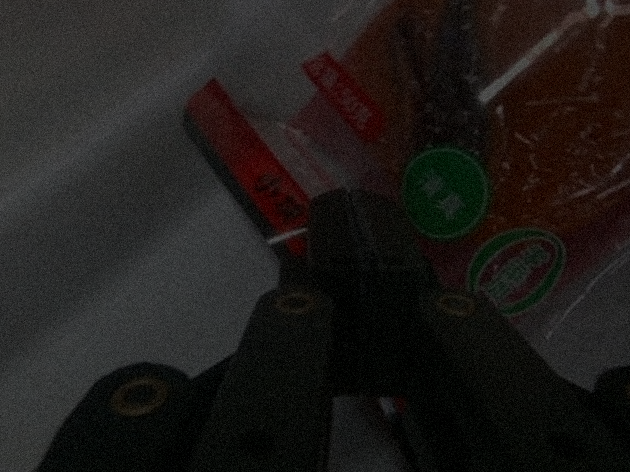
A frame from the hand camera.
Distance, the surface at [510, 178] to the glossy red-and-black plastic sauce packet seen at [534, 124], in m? 0.012
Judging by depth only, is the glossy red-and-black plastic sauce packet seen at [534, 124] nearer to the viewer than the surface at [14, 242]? yep
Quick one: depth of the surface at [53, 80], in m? 0.140
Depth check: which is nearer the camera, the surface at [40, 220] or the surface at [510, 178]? surface at [510, 178]
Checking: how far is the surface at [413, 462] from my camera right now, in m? 0.095
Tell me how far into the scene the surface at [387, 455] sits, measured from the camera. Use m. 0.098
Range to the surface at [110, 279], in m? 0.115
